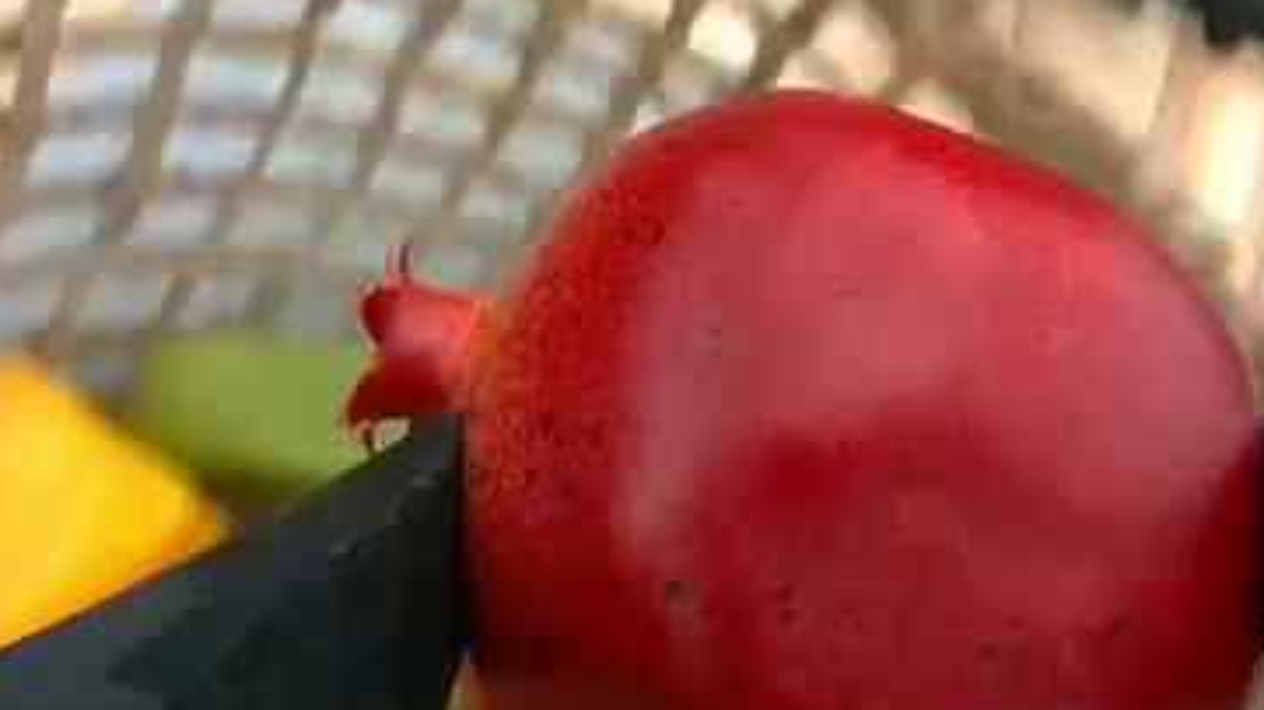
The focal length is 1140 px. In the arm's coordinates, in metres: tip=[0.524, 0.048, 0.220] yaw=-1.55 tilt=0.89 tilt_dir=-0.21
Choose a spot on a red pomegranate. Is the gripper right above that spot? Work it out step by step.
Red pomegranate: pixel (863, 487)
Going straight down, the gripper lands at: (884, 460)
Error right in the picture ≈ -0.010 m
Error up in the picture ≈ -0.010 m
Picture right, in the arm's axes = (cos(yaw), sin(yaw)) = (cos(-1.55), sin(-1.55)) = (0.021, -1.000)
Picture up, in the arm's axes = (-sin(yaw), cos(yaw)) = (1.000, 0.021)
Move = error right * picture right + error up * picture up = -0.010 * (0.021, -1.000) + (-0.010) * (1.000, 0.021) = (-0.010, 0.010) m
New position = tip + move = (0.524, 0.048) + (-0.010, 0.010) = (0.514, 0.058) m
Distance to move = sqrt((-0.010)^2 + 0.010^2) = 0.014 m
Lined up (within 0.02 m)? 0.014 < 0.02, so yes
